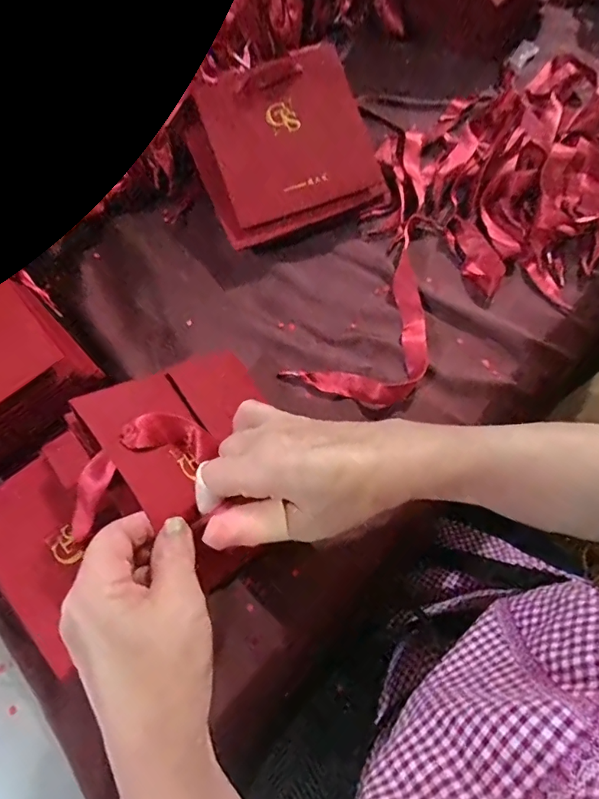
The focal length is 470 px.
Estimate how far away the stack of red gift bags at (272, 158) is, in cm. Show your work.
Edges: (199, 174), (359, 111)
Actual size ~ 16.3 cm
Size in pixels = sqrt((359 - 199)**2 + (174 - 111)**2) = 172 px
Distance = focal length * actual size / size in pixels = 470 * 16.3 / 172 = 44.5 cm
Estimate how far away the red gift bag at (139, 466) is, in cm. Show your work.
Edges: (98, 391), (190, 519)
Actual size ~ 9.8 cm
Size in pixels = sqrt((190 - 98)**2 + (519 - 391)**2) = 158 px
Distance = focal length * actual size / size in pixels = 470 * 9.8 / 158 = 29.2 cm
